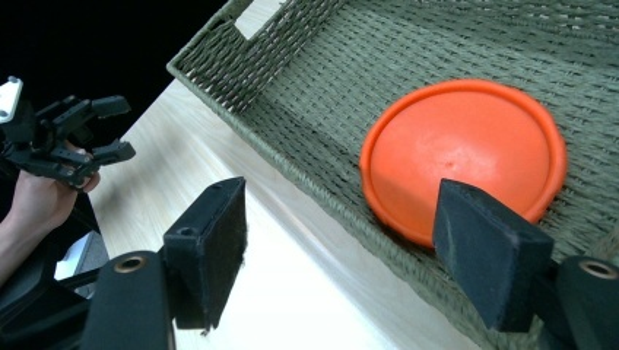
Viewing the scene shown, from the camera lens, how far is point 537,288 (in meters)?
0.066

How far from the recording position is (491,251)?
7.4 cm

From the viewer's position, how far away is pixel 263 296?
0.304 meters

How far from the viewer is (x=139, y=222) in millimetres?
444

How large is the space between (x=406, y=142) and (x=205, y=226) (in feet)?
0.778

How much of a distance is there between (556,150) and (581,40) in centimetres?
12.2

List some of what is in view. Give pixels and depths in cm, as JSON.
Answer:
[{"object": "disc", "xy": [463, 156], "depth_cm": 25.3}]

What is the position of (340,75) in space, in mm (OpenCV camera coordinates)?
(38, -120, 380)

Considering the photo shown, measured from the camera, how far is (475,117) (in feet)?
0.857

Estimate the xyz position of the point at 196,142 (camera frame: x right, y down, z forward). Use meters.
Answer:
(-0.165, -0.048, 0.464)

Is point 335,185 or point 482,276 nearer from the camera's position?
point 482,276

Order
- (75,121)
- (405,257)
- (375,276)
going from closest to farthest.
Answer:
(405,257)
(375,276)
(75,121)

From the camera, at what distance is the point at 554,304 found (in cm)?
6.2

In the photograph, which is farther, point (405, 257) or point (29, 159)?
point (29, 159)

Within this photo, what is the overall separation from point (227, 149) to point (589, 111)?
372 mm

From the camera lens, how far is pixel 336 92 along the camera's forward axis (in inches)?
14.62

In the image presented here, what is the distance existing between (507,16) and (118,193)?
0.563 meters

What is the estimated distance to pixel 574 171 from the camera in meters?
0.229
